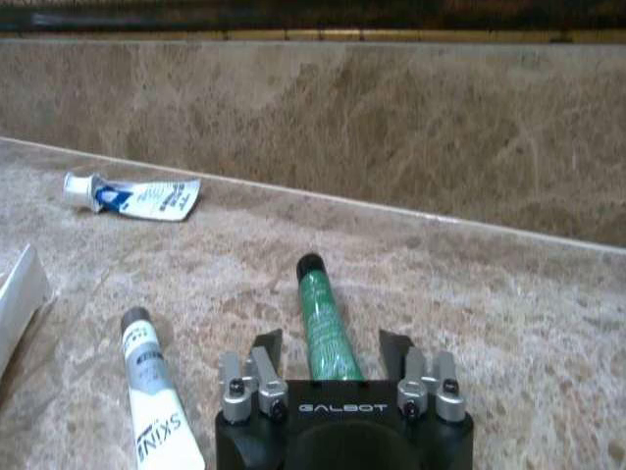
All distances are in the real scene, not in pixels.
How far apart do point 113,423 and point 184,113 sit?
11.04 inches

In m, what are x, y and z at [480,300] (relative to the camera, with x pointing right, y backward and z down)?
(0.130, -0.247, 0.038)

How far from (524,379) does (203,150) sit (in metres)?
0.374

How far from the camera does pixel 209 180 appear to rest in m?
0.411

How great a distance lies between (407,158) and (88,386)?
11.67 inches

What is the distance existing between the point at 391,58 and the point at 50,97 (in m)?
0.504

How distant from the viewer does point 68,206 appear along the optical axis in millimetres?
396

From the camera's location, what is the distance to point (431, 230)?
12.20 inches

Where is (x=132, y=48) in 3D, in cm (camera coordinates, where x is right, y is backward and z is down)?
(-21.7, -38.7, -16.8)

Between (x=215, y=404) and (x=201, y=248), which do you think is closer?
(x=215, y=404)

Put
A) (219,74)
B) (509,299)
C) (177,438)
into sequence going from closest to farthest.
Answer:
(177,438), (509,299), (219,74)

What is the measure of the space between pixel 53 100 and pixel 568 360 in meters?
0.655

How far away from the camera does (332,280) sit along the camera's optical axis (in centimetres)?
27.6

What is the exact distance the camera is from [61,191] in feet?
1.385

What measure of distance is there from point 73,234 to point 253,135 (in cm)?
21.5

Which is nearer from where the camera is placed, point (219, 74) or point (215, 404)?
point (215, 404)

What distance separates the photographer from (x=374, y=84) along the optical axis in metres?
0.296

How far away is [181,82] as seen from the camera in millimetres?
380

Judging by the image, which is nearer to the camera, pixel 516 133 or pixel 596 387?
pixel 596 387

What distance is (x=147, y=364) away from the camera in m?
0.206

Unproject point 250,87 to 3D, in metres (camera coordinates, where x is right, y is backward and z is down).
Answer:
(-0.068, -0.347, -0.119)

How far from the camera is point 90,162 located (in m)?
0.481

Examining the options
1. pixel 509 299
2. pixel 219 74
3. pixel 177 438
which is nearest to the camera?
pixel 177 438
